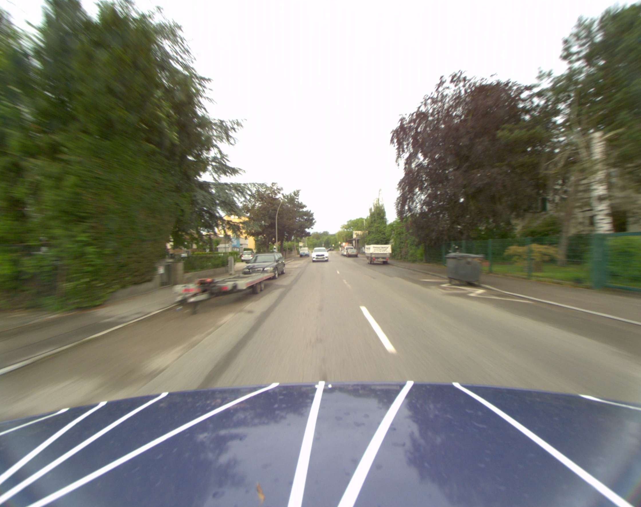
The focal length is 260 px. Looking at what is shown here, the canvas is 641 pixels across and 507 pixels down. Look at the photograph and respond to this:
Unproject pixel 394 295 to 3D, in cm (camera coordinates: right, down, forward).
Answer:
(255, 144, 891)

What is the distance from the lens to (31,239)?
7528 millimetres

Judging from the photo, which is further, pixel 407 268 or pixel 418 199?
pixel 407 268

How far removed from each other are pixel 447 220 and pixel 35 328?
62.8 ft

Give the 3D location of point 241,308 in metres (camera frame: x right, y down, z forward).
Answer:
(-2.31, 1.60, 7.77)

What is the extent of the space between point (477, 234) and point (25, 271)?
78.2ft

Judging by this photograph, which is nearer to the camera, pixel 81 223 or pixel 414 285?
pixel 81 223

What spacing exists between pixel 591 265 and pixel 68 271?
16279mm

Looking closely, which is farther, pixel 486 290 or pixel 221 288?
pixel 486 290

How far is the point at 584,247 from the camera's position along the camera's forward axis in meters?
14.7

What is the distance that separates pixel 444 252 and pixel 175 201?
16287 mm

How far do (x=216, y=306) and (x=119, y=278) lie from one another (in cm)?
308

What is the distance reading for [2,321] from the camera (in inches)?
272

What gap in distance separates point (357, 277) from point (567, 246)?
1136 centimetres

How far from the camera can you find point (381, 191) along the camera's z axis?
139 feet

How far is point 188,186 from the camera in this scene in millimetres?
13283

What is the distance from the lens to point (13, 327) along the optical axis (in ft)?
20.8

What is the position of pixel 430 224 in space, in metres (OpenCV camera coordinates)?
(7.59, -1.97, 17.87)

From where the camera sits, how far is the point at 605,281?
7.71 metres

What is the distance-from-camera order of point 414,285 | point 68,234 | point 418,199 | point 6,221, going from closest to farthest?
point 68,234, point 6,221, point 414,285, point 418,199

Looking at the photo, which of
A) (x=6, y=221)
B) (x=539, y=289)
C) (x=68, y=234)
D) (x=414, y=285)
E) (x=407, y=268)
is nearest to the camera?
(x=68, y=234)

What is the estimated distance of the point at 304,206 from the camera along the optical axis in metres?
49.4

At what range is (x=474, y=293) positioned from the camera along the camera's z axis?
9.28 metres
